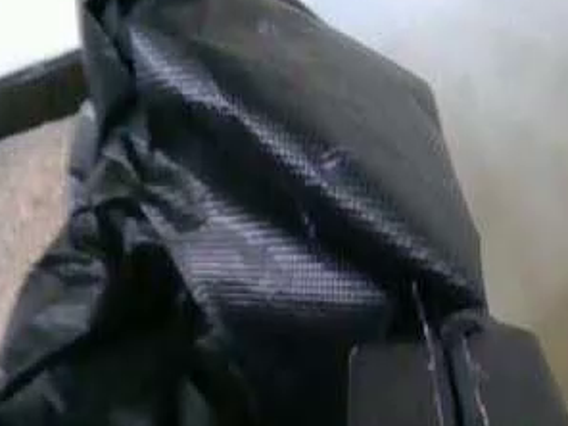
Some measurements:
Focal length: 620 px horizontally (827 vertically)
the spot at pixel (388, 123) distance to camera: 5.7 inches
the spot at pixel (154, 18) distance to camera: 6.1 inches
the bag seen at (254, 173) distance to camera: 5.5 inches
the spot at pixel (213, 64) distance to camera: 5.7 inches
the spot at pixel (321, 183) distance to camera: 5.2 inches
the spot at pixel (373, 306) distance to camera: 5.1 inches
